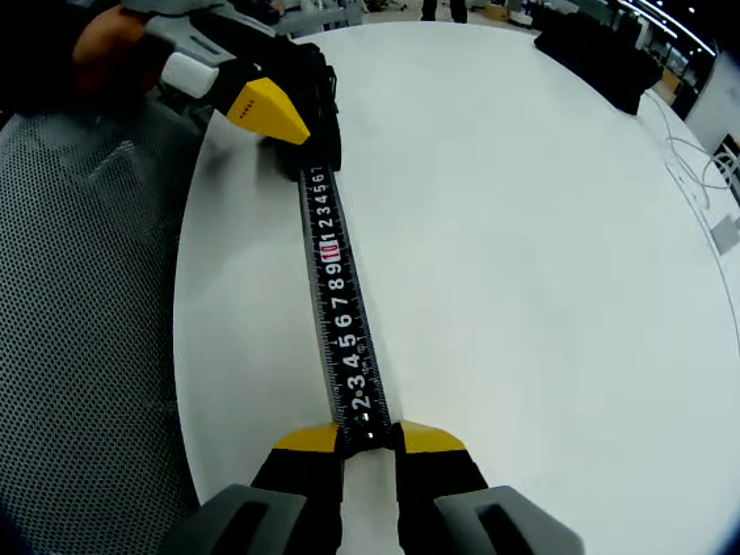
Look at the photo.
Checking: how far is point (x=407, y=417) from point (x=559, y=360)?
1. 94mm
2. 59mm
1
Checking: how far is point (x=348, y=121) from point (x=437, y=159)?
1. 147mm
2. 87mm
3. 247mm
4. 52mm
2
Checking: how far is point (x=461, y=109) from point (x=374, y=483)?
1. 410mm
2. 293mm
2
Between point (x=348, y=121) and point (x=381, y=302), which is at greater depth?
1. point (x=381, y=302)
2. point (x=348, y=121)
2
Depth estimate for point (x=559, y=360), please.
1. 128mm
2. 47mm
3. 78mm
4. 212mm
1
